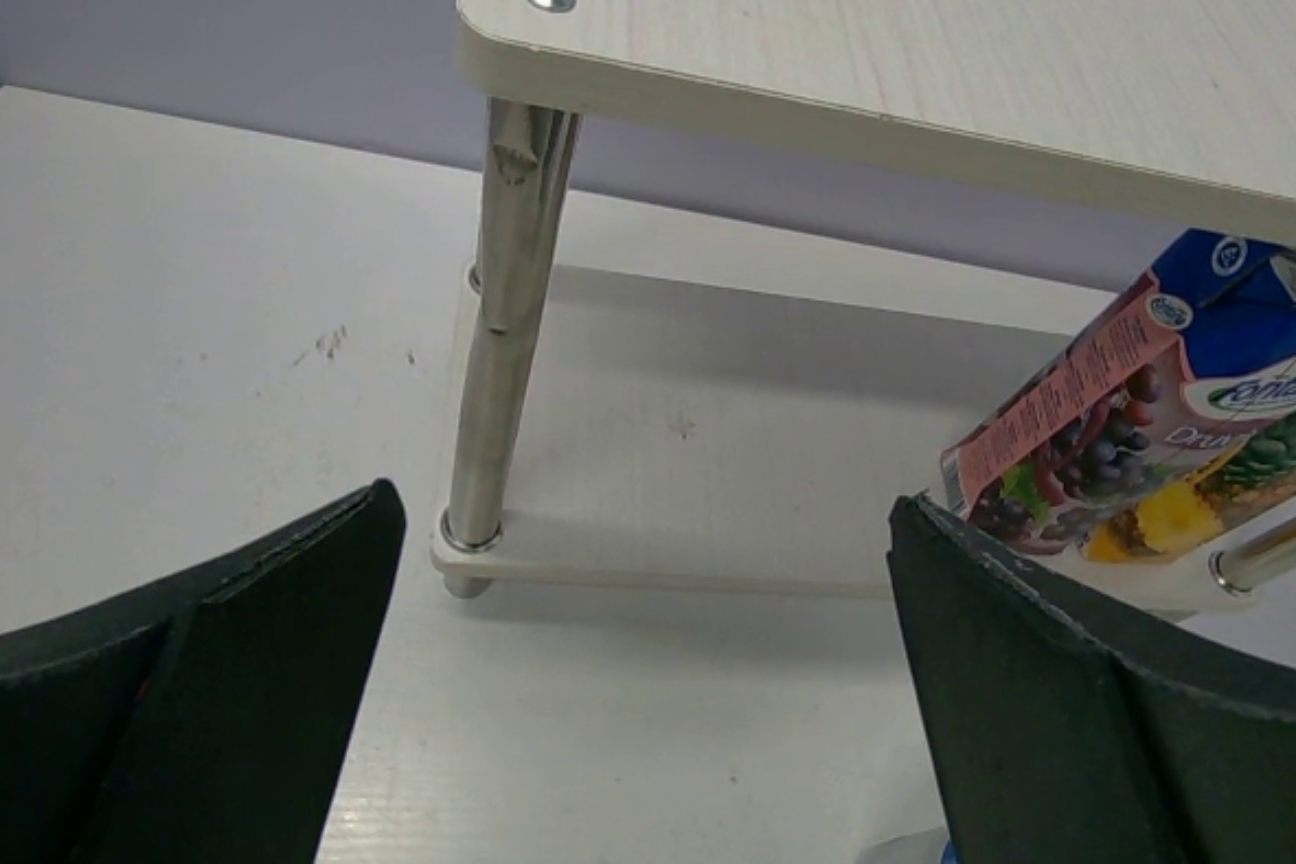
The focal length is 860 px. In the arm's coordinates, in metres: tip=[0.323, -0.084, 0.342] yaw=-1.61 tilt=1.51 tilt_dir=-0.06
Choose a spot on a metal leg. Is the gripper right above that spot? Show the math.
Metal leg: at (531, 139)
Where the gripper would land: (479, 833)
Error right in the image: about -0.029 m (as if seen from straight overhead; perspective puts the point's pixel right of the landing spot)
Error up in the image: about 0.110 m
Image right, in the arm's axes = (cos(yaw), sin(yaw)) = (cos(-1.61), sin(-1.61)) = (-0.039, -0.999)
Image up, in the arm's axes = (-sin(yaw), cos(yaw)) = (0.999, -0.039)
Move = error right * image right + error up * image up = -0.029 * (-0.039, -0.999) + 0.110 * (0.999, -0.039) = (0.111, 0.025) m
Goal = tip + move = (0.323, -0.084) + (0.111, 0.025) = (0.434, -0.059) m
Distance to move = sqrt(0.111^2 + 0.025^2) = 0.114 m
Lined up (within 0.02 m)? 0.114 >= 0.02, so no
